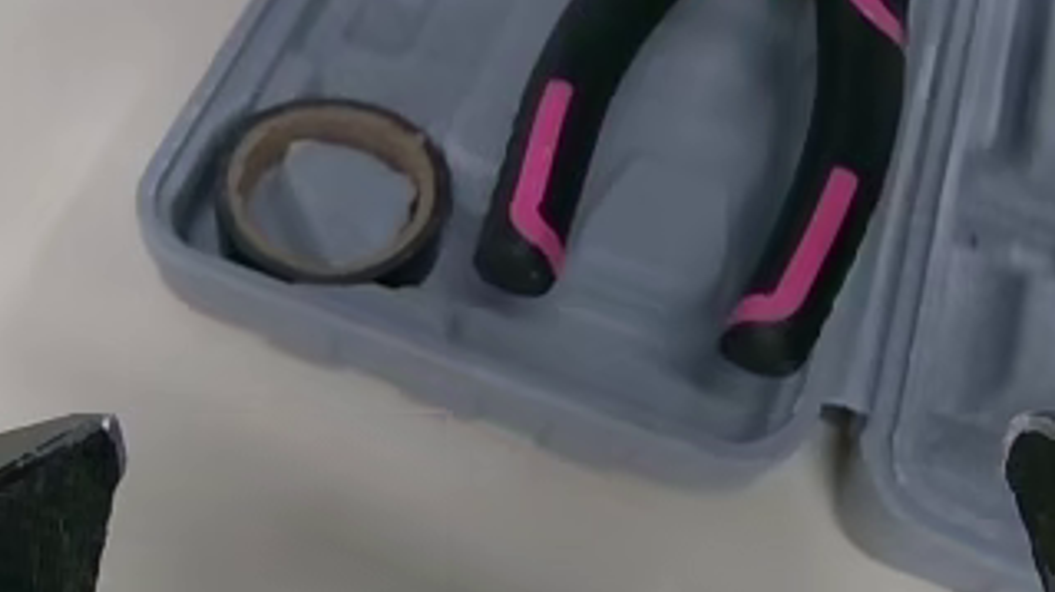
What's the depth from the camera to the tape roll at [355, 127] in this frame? 24.3 cm from the camera.
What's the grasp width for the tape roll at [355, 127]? I'd put it at 4.2 cm.
